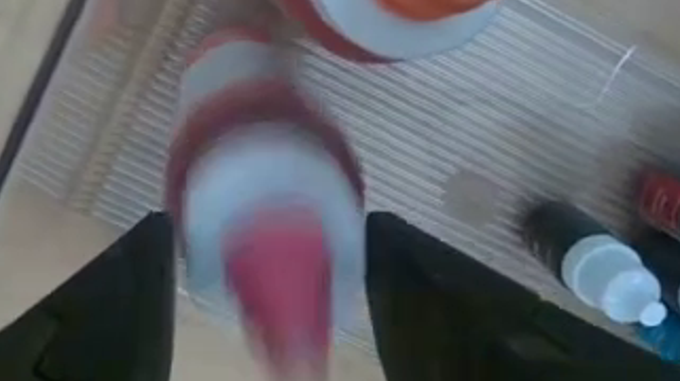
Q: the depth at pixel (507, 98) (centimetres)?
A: 20.5 centimetres.
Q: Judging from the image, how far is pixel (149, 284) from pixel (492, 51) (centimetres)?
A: 14.7 centimetres.
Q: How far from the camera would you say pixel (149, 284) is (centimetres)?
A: 7.7 centimetres.
